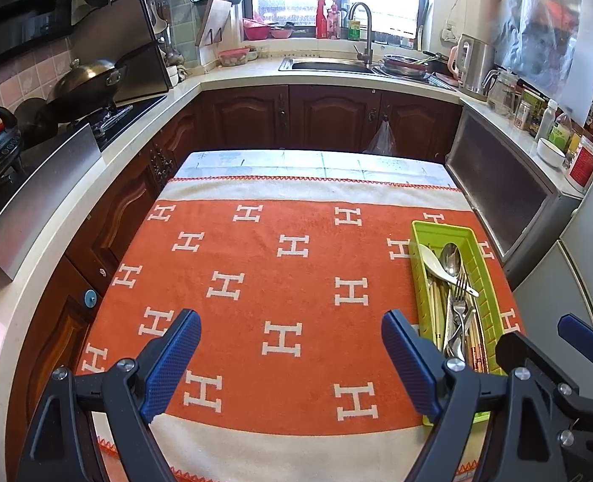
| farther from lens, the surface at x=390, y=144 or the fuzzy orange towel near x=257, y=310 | the surface at x=390, y=144 |
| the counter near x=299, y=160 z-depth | 23 inches |
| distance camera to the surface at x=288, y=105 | 37 inches |
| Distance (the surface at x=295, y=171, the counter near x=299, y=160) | 2 inches |
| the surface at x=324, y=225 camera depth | 17 inches |
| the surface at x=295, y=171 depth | 21 inches |
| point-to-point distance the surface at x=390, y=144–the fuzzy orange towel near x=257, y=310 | 38 inches |
